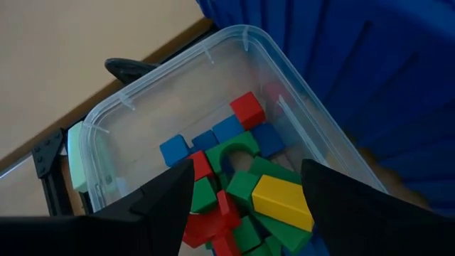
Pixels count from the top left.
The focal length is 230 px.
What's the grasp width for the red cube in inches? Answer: approx. 1.2 inches
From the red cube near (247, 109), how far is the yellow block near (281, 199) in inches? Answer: approx. 4.2 inches
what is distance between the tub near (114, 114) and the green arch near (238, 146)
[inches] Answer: approx. 5.7 inches
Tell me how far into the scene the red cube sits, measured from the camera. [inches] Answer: approx. 10.7 inches
